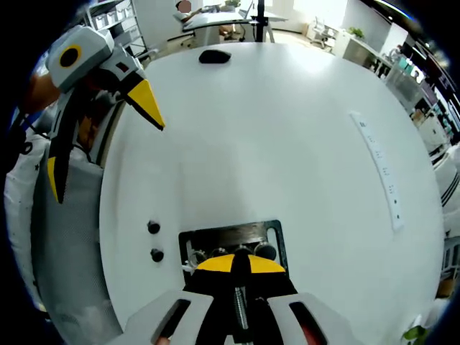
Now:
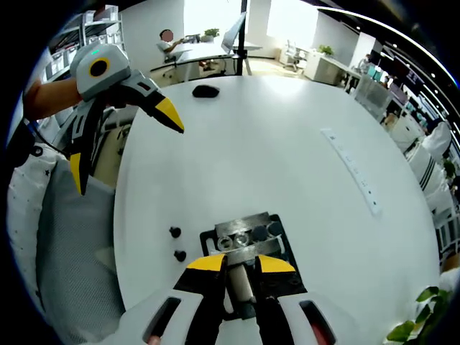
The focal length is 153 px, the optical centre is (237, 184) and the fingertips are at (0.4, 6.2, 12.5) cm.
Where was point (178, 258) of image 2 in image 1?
[153, 258]
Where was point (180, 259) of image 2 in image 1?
[155, 260]
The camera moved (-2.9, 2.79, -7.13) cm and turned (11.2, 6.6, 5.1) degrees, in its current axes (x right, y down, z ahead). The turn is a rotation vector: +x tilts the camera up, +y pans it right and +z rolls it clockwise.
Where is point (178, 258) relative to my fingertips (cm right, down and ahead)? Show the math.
Match in image 1: (153, 258)
Lens distortion: too large to triangulate
Depth by eye ≈ 20.1 cm
Right of the camera ≈ -9.0 cm
Down from the camera ≈ 11.3 cm
From the fingertips = (right, down, depth) - fingertips = (-9.0, 11.3, 20.1) - (0.4, 6.2, 12.5) = (-9.4, 5.1, 7.6) cm
If I closed now, would that point be between the fingertips? no
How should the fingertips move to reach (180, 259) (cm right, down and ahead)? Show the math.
Match in image 1: (155, 260)
Lens distortion: too large to triangulate
Depth by eye ≈ 20.2 cm
Right of the camera ≈ -8.8 cm
Down from the camera ≈ 11.5 cm
From the fingertips = (right, down, depth) - fingertips = (-8.8, 11.5, 20.2) - (0.4, 6.2, 12.5) = (-9.2, 5.3, 7.7) cm
If I closed now, would that point be between the fingertips? no
